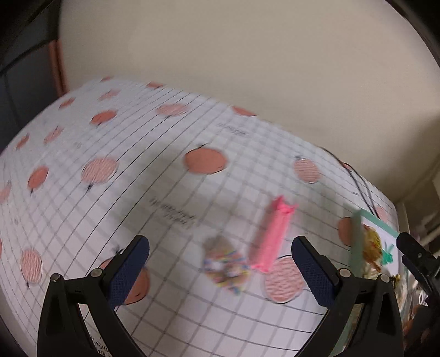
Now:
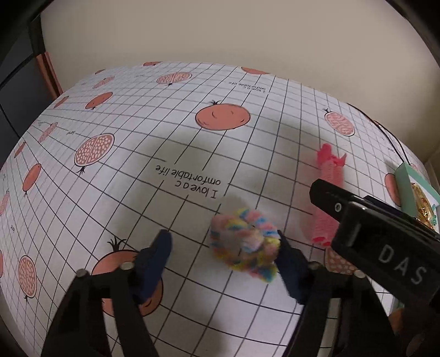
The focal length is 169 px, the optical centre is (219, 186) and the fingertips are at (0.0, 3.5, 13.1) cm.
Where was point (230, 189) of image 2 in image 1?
[202, 223]
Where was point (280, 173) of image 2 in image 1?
[240, 215]
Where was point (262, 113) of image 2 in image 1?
[239, 160]
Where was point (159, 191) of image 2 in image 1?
[151, 218]
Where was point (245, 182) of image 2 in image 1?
[213, 220]
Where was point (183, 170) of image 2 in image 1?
[170, 204]
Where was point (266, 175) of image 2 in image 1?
[229, 216]
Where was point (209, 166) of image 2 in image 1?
[190, 204]
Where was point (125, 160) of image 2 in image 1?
[127, 188]
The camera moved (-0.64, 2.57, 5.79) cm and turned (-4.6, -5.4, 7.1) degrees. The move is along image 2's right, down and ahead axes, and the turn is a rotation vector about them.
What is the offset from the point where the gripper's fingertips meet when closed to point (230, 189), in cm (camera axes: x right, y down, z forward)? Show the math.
Match in image 1: (202, 223)
Lens distortion: small
With the camera's turn undone = (202, 223) rotated by (4.6, 5.4, -7.1) degrees = (222, 210)
Parallax in y = 210 - 189 = 21 px
Pixels from centre = 210 - 186 = 24 px
Depth = (focal length × move down - pixels from centre × move ahead) / parallax = (169 × 2.57 - 24 × 5.79) / 21 = (434.33 - 138.96) / 21 = 295.37 / 21 = 14.1 cm
Right of the camera = (x - centre x) × depth / focal length = (230 - 219) × 14.1 / 169 = 0.9 cm
Down from the camera = (y - centre y) × depth / focal length = (189 - 186) × 14.1 / 169 = 0.3 cm
From the fingertips = (right, down, depth) - fingertips = (0.9, 0.3, 14.1) - (0.0, 3.5, 13.1) = (0.9, -3.2, 1.0) cm
Between the fingers? no
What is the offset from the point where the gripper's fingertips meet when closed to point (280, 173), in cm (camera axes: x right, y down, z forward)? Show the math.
Match in image 1: (240, 215)
Lens distortion: small
With the camera's turn undone = (240, 215) rotated by (4.6, 5.4, -7.1) degrees = (259, 198)
Parallax in y = 198 - 173 = 25 px
Pixels from centre = 198 - 186 = 12 px
Depth = (focal length × move down - pixels from centre × move ahead) / parallax = (169 × 2.57 - 12 × 5.79) / 25 = (434.33 - 69.48) / 25 = 364.85 / 25 = 14.6 cm
Right of the camera ≈ 5.6 cm
Down from the camera ≈ -1.2 cm
From the fingertips = (right, down, depth) - fingertips = (5.6, -1.2, 14.6) - (0.0, 3.5, 13.1) = (5.6, -4.7, 1.5) cm
Between the fingers? no
